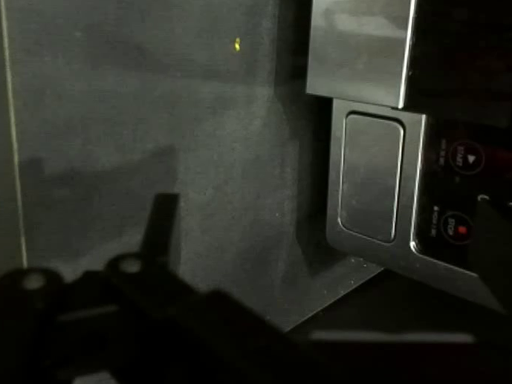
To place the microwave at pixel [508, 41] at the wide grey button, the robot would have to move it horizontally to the left in the image.
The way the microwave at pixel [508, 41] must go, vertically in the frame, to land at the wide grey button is down.
